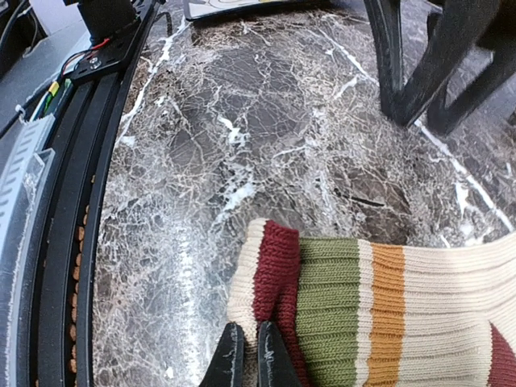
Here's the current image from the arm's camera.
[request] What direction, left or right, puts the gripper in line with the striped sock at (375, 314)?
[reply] Right.
